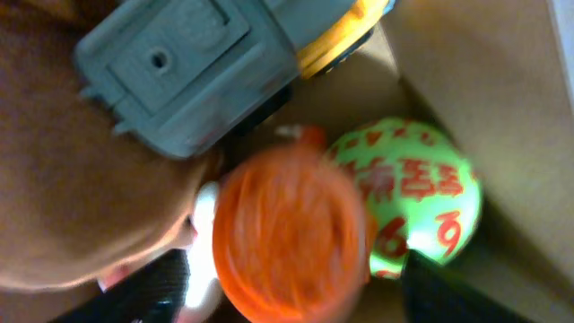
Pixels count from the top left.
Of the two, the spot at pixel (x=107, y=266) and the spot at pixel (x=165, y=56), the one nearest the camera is the spot at pixel (x=165, y=56).
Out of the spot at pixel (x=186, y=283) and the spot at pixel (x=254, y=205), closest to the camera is the spot at pixel (x=254, y=205).
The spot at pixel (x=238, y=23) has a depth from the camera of 72 mm.
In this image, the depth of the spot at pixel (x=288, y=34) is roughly 74 mm.
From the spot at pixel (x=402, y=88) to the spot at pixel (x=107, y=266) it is 144 mm.
